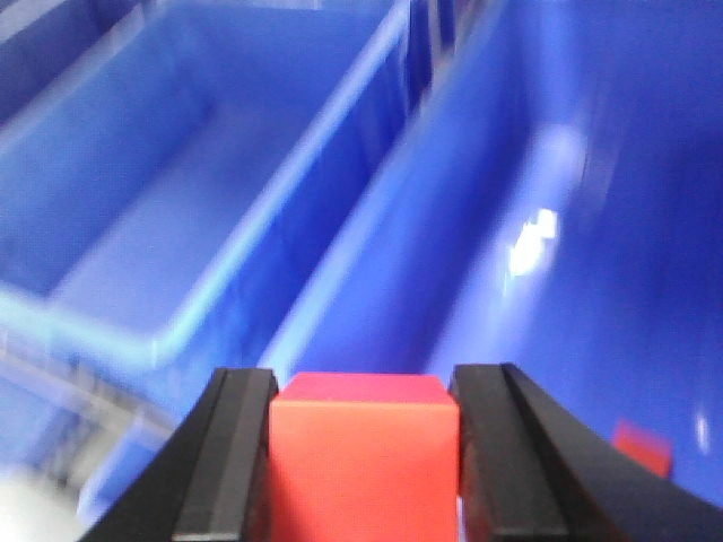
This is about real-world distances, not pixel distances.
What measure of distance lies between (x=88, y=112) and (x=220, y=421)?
0.590 meters

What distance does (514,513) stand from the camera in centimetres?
7.4

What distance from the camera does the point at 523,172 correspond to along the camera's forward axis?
578 mm

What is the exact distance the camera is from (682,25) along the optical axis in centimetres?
45.7

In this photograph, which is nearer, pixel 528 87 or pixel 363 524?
pixel 363 524

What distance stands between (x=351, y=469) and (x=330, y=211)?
392mm

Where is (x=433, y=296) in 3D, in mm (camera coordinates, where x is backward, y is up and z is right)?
(-488, -38, 63)

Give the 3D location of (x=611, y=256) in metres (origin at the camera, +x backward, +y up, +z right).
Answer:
(-0.486, -0.004, 0.216)

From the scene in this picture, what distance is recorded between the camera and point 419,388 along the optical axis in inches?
4.18

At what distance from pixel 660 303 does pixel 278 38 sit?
18.77 inches

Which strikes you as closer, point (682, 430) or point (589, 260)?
point (682, 430)

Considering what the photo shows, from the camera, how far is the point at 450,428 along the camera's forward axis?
0.322 feet

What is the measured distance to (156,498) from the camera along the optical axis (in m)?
0.075

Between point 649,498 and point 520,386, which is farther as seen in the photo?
point 520,386

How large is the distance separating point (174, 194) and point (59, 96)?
0.522 feet

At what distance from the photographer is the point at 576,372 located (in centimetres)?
42.0

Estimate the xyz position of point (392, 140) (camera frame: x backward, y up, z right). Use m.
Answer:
(-0.535, 0.107, 0.030)

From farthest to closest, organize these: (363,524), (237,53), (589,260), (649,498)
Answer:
(237,53) → (589,260) → (363,524) → (649,498)

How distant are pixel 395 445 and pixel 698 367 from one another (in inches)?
15.26

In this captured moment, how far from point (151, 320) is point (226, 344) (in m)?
0.197

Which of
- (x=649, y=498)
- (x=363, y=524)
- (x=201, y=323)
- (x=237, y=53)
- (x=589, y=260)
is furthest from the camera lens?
(x=237, y=53)

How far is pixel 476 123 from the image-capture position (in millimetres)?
497

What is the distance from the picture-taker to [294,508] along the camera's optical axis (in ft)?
0.322
